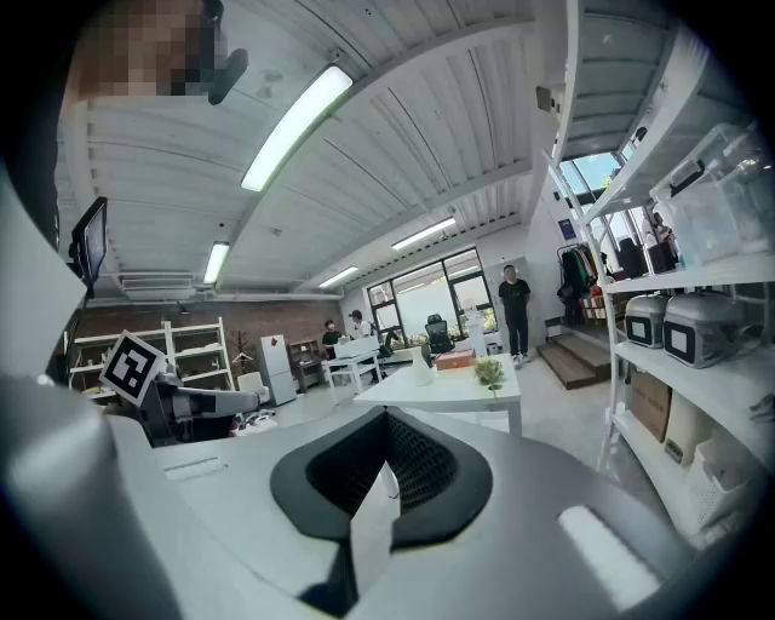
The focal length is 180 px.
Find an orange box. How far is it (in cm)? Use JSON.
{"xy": [451, 360], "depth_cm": 106.6}
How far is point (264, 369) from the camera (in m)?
3.395
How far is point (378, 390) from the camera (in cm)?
100.7
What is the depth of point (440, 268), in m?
4.645
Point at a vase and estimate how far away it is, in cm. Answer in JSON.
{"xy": [424, 375], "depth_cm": 90.6}
